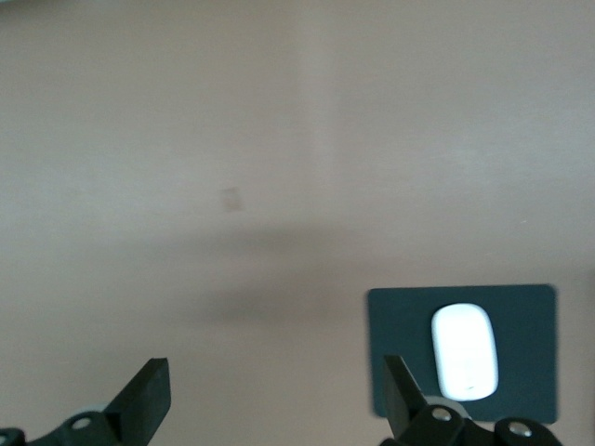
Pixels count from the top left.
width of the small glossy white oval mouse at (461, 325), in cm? Best guess: 6.5 centimetres.
